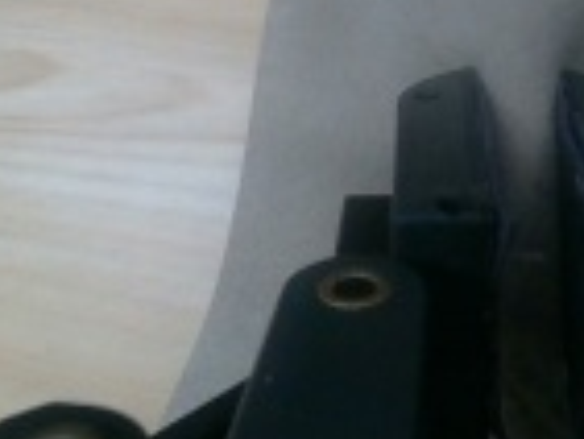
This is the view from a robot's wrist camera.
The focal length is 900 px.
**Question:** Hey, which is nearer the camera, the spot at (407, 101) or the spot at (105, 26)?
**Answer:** Of the spot at (407, 101) and the spot at (105, 26), the lower depth value goes to the spot at (407, 101).

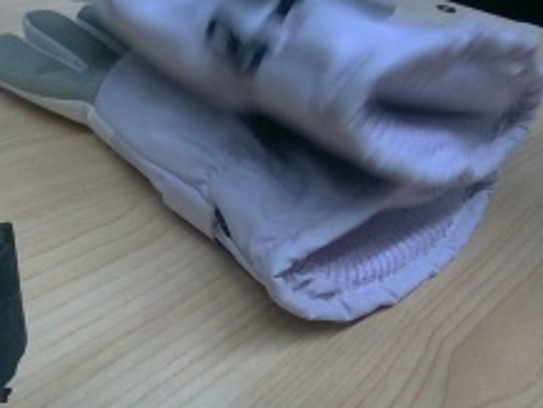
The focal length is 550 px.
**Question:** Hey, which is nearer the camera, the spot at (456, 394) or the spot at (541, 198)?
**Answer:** Of the spot at (456, 394) and the spot at (541, 198), the lower depth value goes to the spot at (456, 394).

